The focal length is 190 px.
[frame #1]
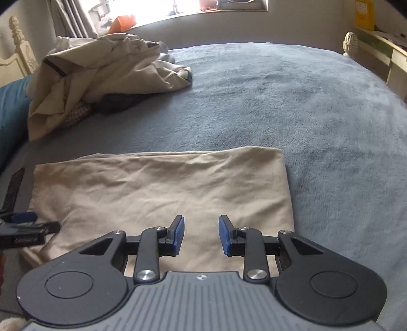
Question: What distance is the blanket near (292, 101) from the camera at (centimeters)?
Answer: 33.9 cm

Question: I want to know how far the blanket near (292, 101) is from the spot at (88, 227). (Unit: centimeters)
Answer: 41.8 cm

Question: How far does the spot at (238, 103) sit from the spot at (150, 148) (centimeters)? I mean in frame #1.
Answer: 19.1 cm

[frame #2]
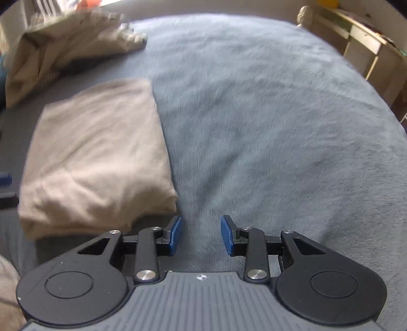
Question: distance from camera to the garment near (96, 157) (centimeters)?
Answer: 22.2 cm

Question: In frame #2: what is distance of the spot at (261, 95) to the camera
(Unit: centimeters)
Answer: 31.1 cm

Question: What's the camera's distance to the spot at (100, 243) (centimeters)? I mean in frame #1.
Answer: 7.5 cm

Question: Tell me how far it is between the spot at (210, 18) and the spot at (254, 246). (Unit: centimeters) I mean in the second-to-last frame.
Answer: 152.2 cm

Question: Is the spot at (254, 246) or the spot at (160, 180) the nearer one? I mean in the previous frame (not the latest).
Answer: the spot at (254, 246)

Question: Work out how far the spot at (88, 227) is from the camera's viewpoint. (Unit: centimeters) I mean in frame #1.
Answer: 20.8 cm

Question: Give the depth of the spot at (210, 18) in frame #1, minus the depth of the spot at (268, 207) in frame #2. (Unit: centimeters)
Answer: 82.0 cm

